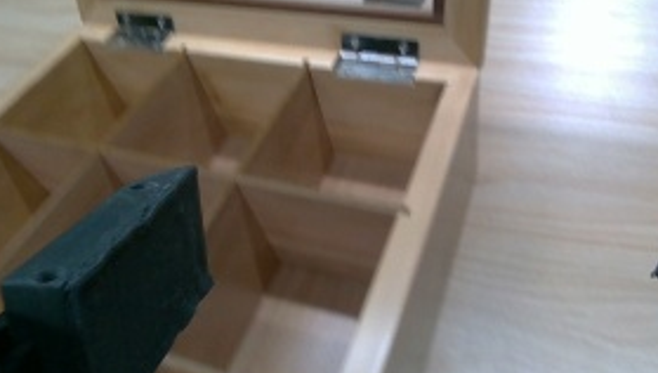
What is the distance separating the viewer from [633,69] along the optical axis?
295 millimetres

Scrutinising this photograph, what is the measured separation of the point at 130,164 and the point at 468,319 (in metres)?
0.161

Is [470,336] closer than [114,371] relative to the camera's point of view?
No

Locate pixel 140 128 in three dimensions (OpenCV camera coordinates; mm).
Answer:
(-90, -29, 260)

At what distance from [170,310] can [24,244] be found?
0.512 feet

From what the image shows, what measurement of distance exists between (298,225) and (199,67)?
0.112m

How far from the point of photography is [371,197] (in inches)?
10.73

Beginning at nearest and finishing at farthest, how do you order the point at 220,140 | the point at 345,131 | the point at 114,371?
1. the point at 114,371
2. the point at 345,131
3. the point at 220,140

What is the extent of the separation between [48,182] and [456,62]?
21.0cm

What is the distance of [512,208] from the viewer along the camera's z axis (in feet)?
0.838

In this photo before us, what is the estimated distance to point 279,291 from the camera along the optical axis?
0.253 m

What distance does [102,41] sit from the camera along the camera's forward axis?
0.291 meters

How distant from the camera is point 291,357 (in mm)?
233

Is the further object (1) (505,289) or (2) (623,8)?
(2) (623,8)

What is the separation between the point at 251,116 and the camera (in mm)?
292

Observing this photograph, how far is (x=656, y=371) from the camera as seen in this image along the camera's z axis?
0.195m

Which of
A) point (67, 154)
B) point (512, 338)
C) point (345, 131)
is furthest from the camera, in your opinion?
point (345, 131)

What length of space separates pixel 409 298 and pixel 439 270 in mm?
58

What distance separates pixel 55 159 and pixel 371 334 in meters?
0.179

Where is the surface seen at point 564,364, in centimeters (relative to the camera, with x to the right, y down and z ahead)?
(9.8, 7.4, 20.6)

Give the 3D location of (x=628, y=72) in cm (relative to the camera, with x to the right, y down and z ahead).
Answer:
(18.6, -7.1, 29.5)

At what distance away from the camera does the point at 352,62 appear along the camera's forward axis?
23.8 cm

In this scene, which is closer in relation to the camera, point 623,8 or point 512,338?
point 512,338
